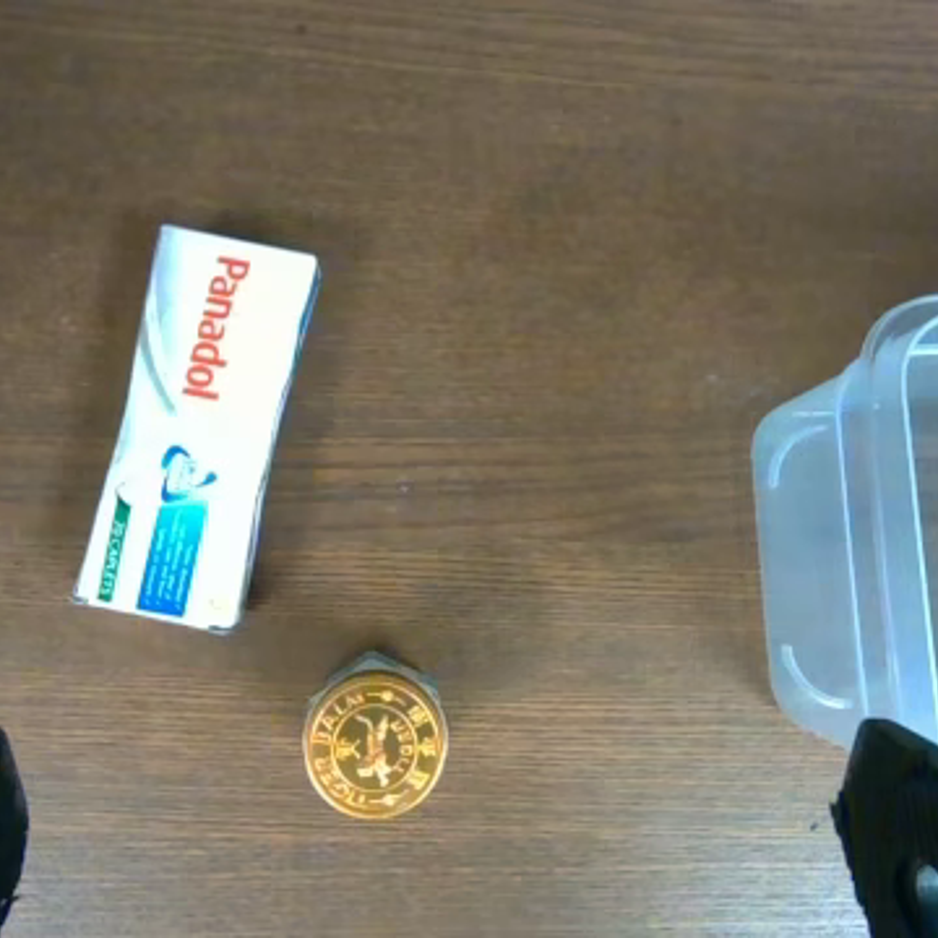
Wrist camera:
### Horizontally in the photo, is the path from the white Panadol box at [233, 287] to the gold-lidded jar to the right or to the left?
Right.

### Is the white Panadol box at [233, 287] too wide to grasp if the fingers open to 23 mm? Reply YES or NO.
YES.

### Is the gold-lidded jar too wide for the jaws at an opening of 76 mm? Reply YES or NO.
NO.

